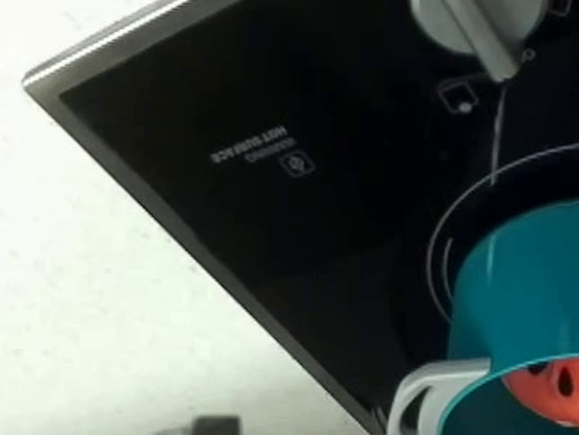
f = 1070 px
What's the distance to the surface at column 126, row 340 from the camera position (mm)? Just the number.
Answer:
517
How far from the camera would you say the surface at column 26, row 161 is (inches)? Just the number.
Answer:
17.2
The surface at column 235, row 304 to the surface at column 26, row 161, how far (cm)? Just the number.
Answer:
11.1
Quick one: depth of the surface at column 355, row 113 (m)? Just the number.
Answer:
0.386
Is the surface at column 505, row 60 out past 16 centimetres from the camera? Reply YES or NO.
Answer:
YES
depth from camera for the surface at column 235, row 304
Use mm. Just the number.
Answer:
482
